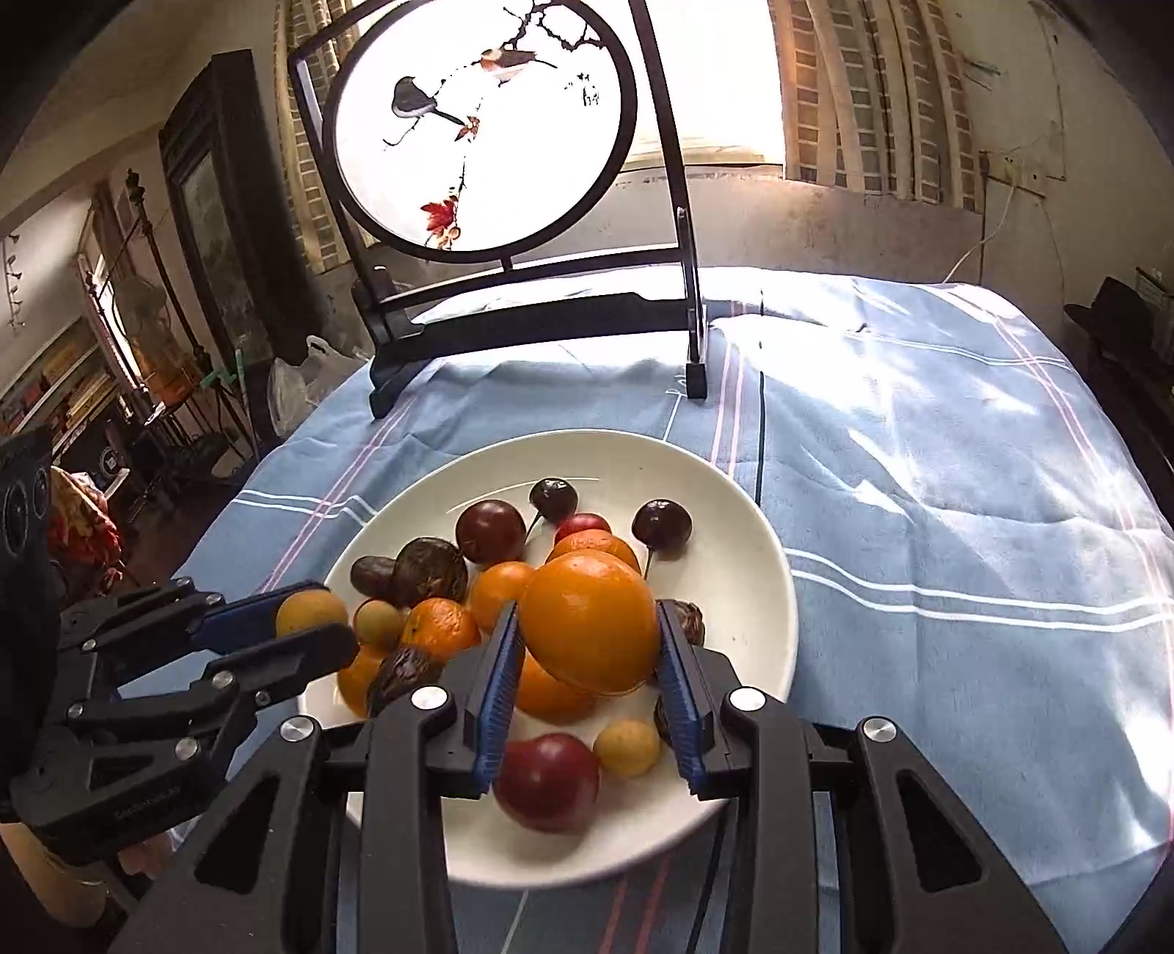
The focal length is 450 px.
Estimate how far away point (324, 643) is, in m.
0.120
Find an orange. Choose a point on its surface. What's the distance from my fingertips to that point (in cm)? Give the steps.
Where the fingertips would meet: at (593, 624), depth: about 12.9 cm
Orange: at (585, 607), depth: about 9.8 cm
Ahead = object depth - fingertip depth = 9.8 - 12.9 = -3.1 cm
Right of the fingertips: about -0.2 cm
Down from the fingertips: about -1.3 cm
Total distance = sqrt(ahead^2 + right^2 + down^2) = sqrt((-3.1)^2 + (-0.2)^2 + (-1.3)^2) = 3.4 cm
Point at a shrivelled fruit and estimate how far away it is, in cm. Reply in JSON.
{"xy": [409, 667], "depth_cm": 16.2}
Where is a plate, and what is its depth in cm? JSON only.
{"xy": [731, 571], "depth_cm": 21.1}
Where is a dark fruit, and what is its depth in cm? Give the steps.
Pixel: (491, 528)
Edges: (456, 538), (525, 525)
Apparent size = sqrt((525 - 456)^2 + (538 - 525)^2) = 70 px
Physical size: about 3.9 cm
Distance = focal length * physical size / apparent size = 450 * 3.9 / 70 = 25.1 cm
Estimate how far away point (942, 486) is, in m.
0.235
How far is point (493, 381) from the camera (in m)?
0.433
